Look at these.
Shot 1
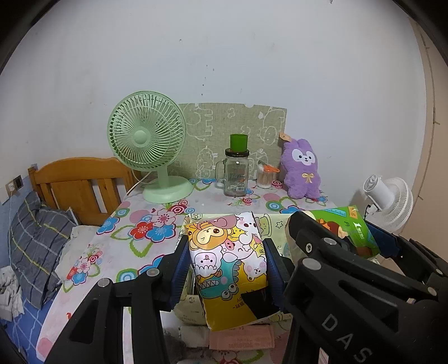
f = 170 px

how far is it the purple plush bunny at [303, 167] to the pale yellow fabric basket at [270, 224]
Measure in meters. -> 0.32 meters.
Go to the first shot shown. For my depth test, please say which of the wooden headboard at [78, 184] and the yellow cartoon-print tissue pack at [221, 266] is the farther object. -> The wooden headboard.
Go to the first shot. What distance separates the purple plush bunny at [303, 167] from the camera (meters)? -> 0.52 meters.
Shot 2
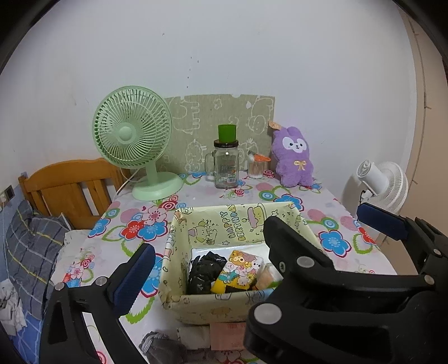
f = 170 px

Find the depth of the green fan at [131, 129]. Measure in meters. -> 0.33 meters.
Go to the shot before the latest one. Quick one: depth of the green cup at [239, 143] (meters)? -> 0.47 meters.
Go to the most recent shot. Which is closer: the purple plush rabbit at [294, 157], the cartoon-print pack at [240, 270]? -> The cartoon-print pack.
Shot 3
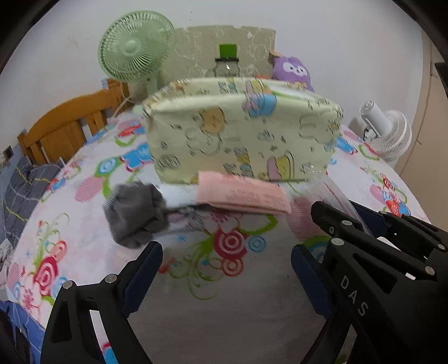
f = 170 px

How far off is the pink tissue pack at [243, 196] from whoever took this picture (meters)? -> 0.15 meters.
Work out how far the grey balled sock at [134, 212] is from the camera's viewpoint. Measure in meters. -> 0.12 meters.
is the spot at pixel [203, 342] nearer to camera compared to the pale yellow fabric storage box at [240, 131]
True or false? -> True.
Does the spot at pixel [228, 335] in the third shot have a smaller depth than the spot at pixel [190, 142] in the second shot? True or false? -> True.
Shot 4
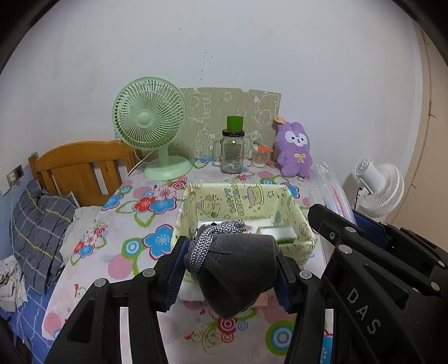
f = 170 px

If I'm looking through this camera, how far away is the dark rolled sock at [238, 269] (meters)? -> 0.08 meters.
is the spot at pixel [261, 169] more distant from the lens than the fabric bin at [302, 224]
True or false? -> True.
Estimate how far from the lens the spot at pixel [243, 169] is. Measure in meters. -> 0.61 meters.
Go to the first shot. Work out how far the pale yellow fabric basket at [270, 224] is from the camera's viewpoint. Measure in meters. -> 0.29 meters.
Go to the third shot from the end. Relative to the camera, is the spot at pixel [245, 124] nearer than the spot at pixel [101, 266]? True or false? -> False.
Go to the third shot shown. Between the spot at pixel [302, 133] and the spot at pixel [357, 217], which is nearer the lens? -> The spot at pixel [357, 217].
